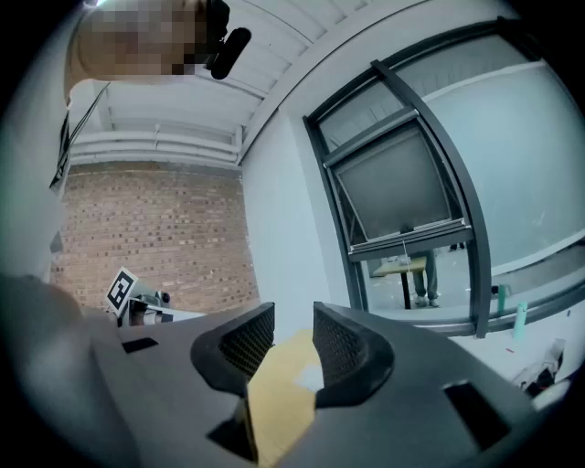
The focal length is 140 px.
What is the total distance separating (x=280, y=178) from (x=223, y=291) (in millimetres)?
1484

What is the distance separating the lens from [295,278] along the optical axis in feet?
3.659

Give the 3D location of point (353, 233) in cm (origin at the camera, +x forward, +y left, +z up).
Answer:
(103.1, -45.4, 0.2)

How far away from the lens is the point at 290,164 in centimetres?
108.5

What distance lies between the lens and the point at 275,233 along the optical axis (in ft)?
4.367

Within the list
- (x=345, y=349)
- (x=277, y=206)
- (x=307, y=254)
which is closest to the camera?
(x=345, y=349)

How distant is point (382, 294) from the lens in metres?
0.994

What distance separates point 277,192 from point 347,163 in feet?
2.206

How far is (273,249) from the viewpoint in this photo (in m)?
1.376

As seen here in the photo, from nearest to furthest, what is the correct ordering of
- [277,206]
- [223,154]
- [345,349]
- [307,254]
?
[345,349] < [307,254] < [277,206] < [223,154]

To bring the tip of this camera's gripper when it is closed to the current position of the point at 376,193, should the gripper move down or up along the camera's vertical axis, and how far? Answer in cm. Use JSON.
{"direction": "up", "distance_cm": 35.0}

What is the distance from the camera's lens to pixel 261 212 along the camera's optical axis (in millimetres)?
1547

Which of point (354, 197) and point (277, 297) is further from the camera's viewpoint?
point (277, 297)

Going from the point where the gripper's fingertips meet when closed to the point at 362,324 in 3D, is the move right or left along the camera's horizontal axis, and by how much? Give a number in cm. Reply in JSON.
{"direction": "right", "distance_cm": 4.5}

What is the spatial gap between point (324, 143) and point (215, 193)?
5.115 ft

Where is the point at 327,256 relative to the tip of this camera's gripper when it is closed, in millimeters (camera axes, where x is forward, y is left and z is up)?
(788, -224, -96)

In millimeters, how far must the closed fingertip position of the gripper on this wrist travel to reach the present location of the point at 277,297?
1436

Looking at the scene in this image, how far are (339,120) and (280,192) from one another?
37.31 inches

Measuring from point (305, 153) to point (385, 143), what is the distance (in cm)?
61.8

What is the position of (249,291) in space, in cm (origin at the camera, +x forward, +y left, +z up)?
(176.3, 62.6, -78.4)

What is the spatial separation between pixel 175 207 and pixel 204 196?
1.356 feet

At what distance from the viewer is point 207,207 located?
1.665 meters

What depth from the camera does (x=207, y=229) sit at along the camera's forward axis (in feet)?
5.298

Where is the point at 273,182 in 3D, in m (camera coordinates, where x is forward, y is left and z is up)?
(1.308, 0.208, 0.508)

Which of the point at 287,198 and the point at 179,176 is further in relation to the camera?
the point at 179,176

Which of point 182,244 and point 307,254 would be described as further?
point 182,244

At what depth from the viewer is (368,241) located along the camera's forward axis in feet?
3.006
